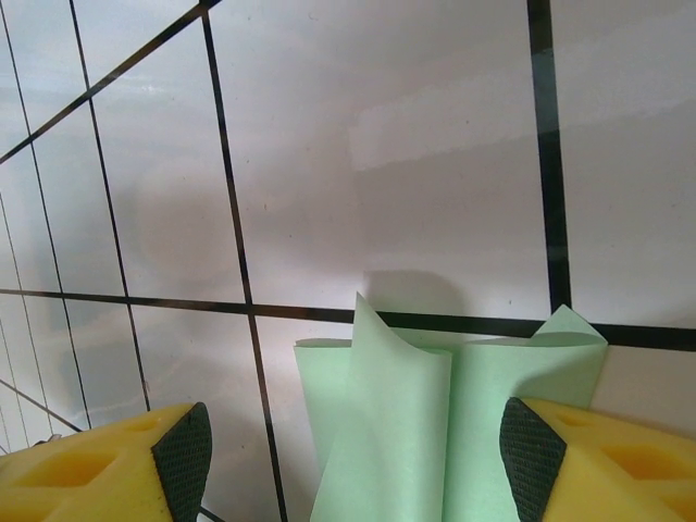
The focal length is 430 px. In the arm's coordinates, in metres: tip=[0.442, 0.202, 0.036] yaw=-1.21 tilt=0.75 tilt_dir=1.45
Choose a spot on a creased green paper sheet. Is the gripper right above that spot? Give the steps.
Creased green paper sheet: pixel (555, 364)
Where the gripper would land: (401, 396)
Gap right in the picture ≈ 0.033 m
Gap up in the picture ≈ 0.014 m
Picture right, in the arm's axes = (cos(yaw), sin(yaw)) = (cos(-1.21), sin(-1.21)) = (0.353, -0.936)
Picture up, in the arm's axes = (-sin(yaw), cos(yaw)) = (0.936, 0.353)
Move = gap right × picture right + gap up × picture up = 0.033 × (0.353, -0.936) + 0.014 × (0.936, 0.353) = (0.025, -0.026) m
Target = tip + move = (0.442, 0.202) + (0.025, -0.026) = (0.467, 0.176) m
Distance to move = √(0.025² + (-0.026)²) = 0.036 m
Lined up (within 0.02 m)? 0.036 ≥ 0.02, so no
